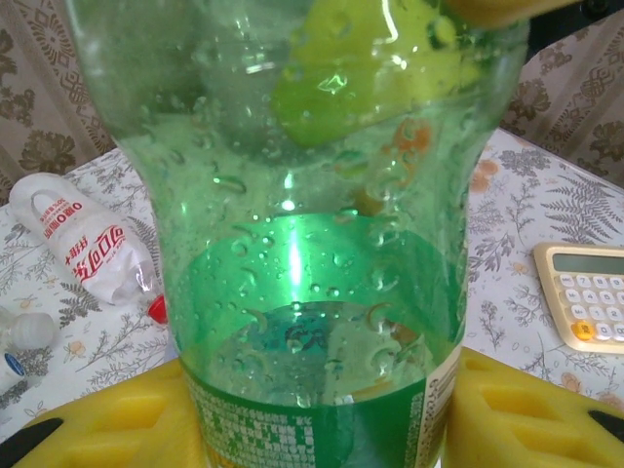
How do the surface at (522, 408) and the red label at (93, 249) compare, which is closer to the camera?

The surface at (522, 408)

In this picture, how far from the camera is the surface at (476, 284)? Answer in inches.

17.1 inches

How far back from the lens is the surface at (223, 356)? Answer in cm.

6.2 centimeters

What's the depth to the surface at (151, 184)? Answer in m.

0.066 meters

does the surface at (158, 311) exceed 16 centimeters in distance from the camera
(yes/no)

Yes

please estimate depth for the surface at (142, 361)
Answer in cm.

36.4 centimeters

